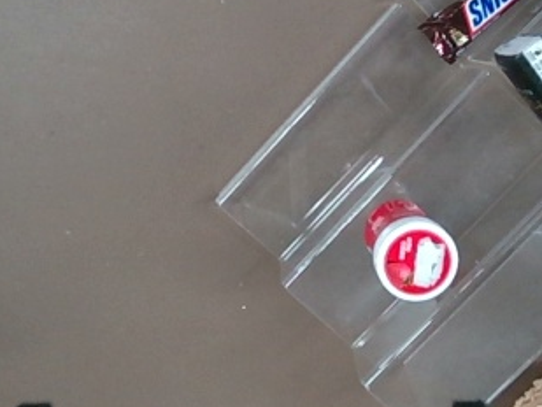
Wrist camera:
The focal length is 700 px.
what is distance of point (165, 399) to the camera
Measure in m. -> It's about 0.658 m away.
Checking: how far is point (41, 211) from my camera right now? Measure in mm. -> Looks like 629 mm.
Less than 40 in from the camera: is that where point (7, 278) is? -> yes
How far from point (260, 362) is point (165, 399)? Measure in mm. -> They're about 95 mm apart.
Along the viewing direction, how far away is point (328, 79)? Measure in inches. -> 22.9 in.
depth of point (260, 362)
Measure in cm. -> 64.5 cm from the camera.
